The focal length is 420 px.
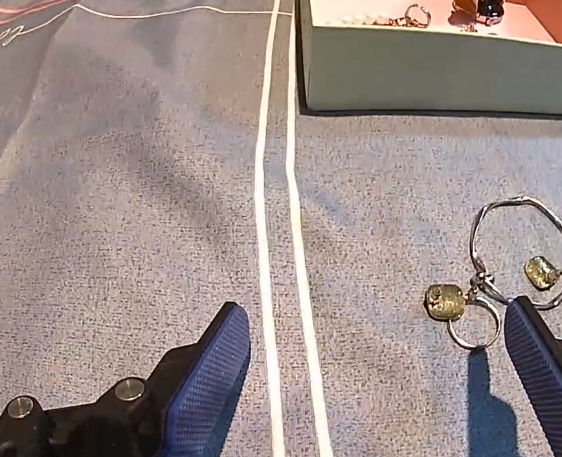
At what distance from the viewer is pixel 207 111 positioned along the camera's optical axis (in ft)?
0.636

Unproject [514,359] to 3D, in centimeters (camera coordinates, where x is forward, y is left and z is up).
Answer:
(9.6, -6.0, -3.6)

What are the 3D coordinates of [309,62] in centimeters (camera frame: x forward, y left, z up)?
(17.9, -1.1, 7.4)

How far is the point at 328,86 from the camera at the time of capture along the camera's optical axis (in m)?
0.189

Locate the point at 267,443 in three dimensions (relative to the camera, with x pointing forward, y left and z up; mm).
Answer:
(113, 7, -63)

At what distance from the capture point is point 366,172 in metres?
0.175

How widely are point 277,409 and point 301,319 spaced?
0.032 meters

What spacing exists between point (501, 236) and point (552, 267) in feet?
0.083

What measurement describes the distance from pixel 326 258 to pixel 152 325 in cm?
6.6

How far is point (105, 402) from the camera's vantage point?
76 millimetres

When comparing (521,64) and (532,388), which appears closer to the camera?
(532,388)

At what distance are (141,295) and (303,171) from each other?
0.082 meters

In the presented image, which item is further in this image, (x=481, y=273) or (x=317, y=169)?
(x=317, y=169)

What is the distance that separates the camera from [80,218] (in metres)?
0.161

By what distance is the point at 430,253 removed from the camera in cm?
15.1

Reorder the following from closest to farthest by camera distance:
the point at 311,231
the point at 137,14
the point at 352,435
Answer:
the point at 352,435
the point at 311,231
the point at 137,14

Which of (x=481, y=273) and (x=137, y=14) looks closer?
(x=481, y=273)

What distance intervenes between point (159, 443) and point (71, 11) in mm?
288

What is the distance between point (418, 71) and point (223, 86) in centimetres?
9.8

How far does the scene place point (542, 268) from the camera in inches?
5.65

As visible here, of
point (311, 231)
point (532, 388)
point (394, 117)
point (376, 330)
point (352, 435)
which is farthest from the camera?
point (394, 117)

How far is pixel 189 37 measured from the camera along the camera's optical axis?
0.767 feet

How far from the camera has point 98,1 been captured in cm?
25.4
